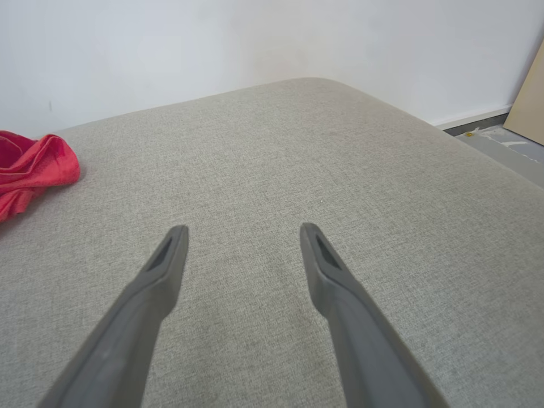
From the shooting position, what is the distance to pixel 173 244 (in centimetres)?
9.4

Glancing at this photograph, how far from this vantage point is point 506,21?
747 mm

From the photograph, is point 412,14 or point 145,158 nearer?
point 145,158

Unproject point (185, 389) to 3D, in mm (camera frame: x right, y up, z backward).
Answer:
(-43, -91, -126)

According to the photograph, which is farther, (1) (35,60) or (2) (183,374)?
(1) (35,60)

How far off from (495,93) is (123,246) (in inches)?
43.48

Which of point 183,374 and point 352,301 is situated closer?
point 352,301

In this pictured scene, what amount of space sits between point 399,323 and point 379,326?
0.098m

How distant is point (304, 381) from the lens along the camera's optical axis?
0.425ft

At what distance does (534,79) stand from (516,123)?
0.129m

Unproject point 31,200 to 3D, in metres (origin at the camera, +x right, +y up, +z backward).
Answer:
(-0.206, 0.004, -0.220)

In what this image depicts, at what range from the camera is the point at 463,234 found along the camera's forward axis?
19.2cm

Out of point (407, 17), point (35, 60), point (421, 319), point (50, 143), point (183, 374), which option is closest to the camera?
point (183, 374)

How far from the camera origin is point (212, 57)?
0.553 metres

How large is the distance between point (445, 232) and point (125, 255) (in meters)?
0.219

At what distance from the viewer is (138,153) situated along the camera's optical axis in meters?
0.277

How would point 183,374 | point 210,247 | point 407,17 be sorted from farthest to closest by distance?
point 407,17, point 210,247, point 183,374

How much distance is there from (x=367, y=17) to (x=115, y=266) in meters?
0.697

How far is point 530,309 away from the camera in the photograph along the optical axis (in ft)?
0.505

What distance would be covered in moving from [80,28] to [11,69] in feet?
0.454

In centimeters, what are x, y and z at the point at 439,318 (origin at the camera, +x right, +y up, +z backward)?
(9.2, -6.3, -15.1)

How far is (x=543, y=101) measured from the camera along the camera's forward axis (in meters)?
0.824

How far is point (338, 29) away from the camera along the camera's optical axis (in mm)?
612
